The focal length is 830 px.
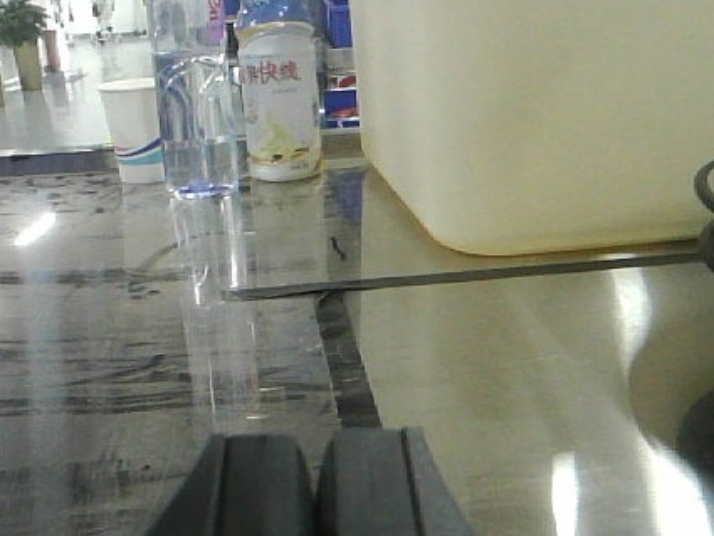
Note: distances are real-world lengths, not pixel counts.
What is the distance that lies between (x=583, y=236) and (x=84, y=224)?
0.358 meters

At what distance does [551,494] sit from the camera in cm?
27.9

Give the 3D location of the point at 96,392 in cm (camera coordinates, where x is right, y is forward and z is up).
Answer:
(-11.5, 35.9, -5.5)

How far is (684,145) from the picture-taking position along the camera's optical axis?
0.470m

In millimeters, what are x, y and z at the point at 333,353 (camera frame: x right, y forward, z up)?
(-11, 391, -41)

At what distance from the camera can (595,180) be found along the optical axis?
1.548 ft

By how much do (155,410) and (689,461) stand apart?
0.673ft

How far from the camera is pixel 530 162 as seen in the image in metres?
0.465

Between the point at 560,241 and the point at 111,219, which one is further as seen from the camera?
the point at 111,219

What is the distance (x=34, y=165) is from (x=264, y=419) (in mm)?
567

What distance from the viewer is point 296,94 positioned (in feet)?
2.316

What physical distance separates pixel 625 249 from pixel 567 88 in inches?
4.48

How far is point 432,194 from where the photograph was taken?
509 millimetres

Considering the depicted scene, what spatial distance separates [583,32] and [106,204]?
0.405 metres

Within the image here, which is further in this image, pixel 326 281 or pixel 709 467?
pixel 326 281

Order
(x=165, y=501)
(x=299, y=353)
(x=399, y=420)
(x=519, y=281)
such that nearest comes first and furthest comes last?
(x=165, y=501), (x=399, y=420), (x=299, y=353), (x=519, y=281)

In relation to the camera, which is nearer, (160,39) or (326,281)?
(326,281)

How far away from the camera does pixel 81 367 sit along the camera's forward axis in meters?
0.384

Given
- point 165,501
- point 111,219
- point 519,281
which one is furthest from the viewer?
point 111,219

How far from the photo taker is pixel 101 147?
806 mm

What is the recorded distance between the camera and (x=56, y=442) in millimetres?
320

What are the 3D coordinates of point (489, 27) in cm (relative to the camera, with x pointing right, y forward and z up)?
(6.9, 44.1, 12.5)

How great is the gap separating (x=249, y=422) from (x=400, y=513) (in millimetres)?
249
